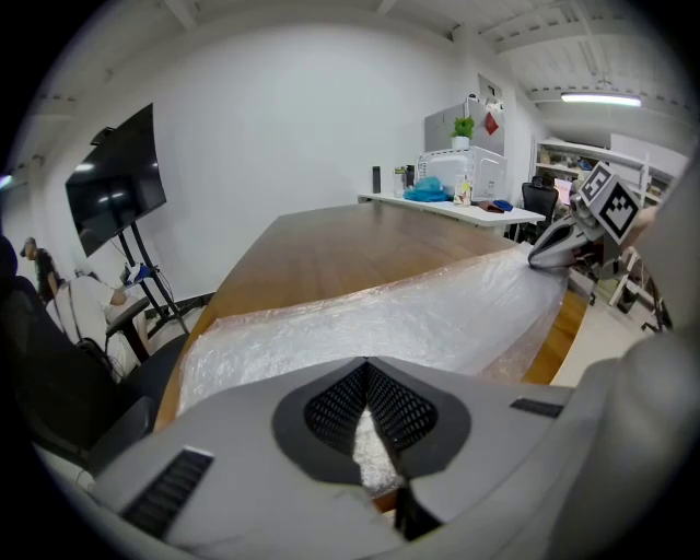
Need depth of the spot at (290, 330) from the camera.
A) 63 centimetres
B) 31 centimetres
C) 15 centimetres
C)

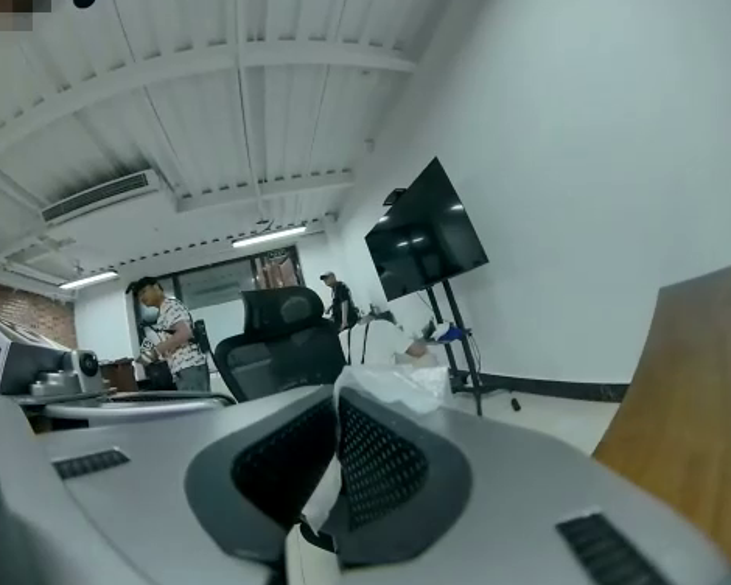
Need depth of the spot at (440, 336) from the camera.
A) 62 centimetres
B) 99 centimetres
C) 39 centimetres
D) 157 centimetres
D)

